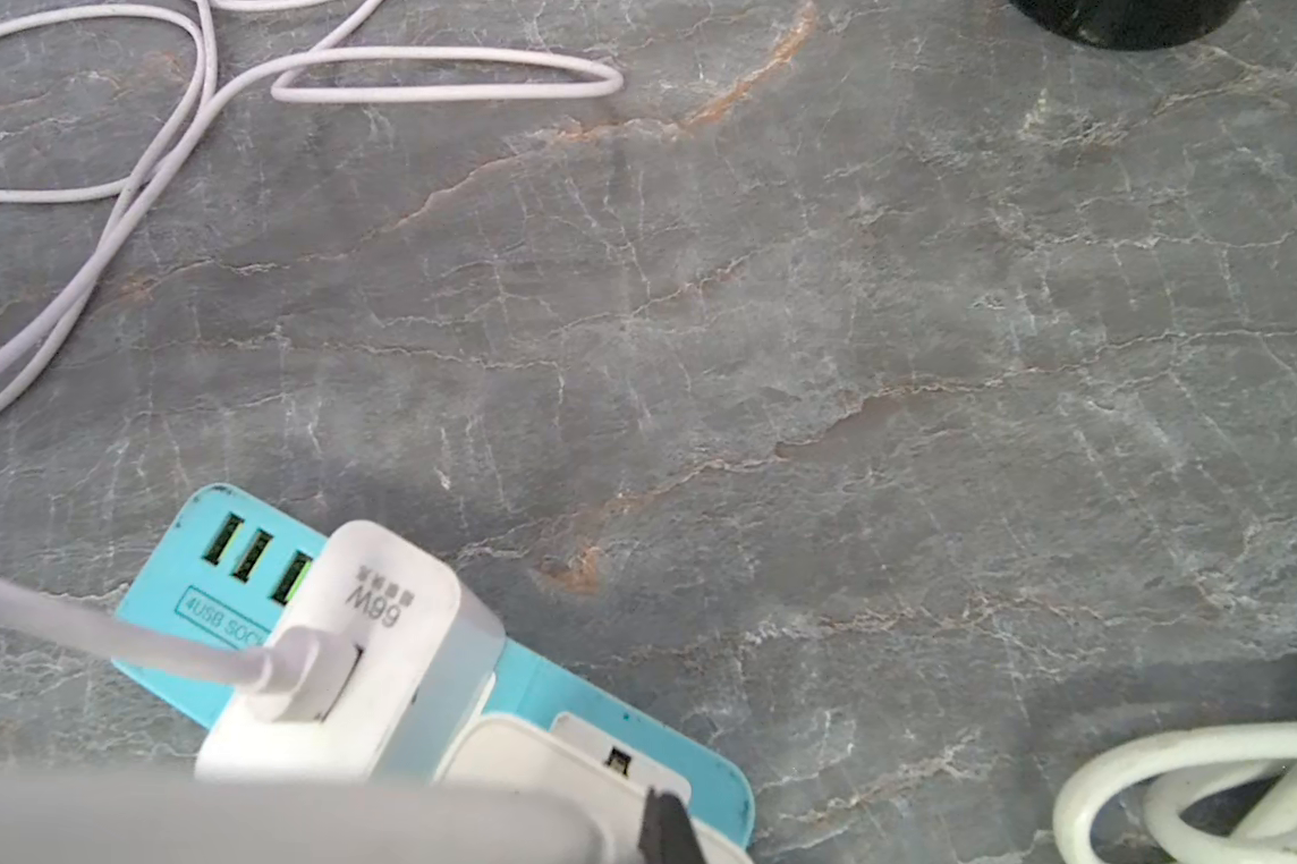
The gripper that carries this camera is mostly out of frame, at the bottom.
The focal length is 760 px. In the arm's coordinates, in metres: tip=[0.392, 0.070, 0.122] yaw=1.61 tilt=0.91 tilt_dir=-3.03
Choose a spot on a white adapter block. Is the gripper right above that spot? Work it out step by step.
White adapter block: at (387, 595)
Spot straight below the gripper: (572, 851)
Offset right in the picture ~ -0.037 m
Offset up in the picture ~ 0.036 m
Picture right, in the arm's axes = (cos(yaw), sin(yaw)) = (cos(1.61), sin(1.61)) = (-0.039, 0.999)
Picture up, in the arm's axes = (-sin(yaw), cos(yaw)) = (-0.999, -0.039)
Move = offset right * picture right + offset up * picture up = -0.037 * (-0.039, 0.999) + 0.036 * (-0.999, -0.039) = (-0.035, -0.038) m
New position = tip + move = (0.392, 0.070) + (-0.035, -0.038) = (0.357, 0.032) m
Length of the move = sqrt((-0.035)**2 + (-0.038)**2) = 0.052 m
Lined up (within 0.02 m)? 0.052 >= 0.02, so no
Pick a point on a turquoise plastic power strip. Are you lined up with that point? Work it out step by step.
Turquoise plastic power strip: at (220, 577)
Spot straight below the gripper: (572, 851)
Offset right in the picture ~ -0.094 m
Offset up in the picture ~ 0.052 m
Picture right, in the arm's axes = (cos(yaw), sin(yaw)) = (cos(1.61), sin(1.61)) = (-0.039, 0.999)
Picture up, in the arm's axes = (-sin(yaw), cos(yaw)) = (-0.999, -0.039)
Move = offset right * picture right + offset up * picture up = -0.094 * (-0.039, 0.999) + 0.052 * (-0.999, -0.039) = (-0.048, -0.096) m
New position = tip + move = (0.392, 0.070) + (-0.048, -0.096) = (0.344, -0.026) m
Length of the move = sqrt((-0.048)**2 + (-0.096)**2) = 0.107 m
Lined up (within 0.02 m)? 0.107 >= 0.02, so no
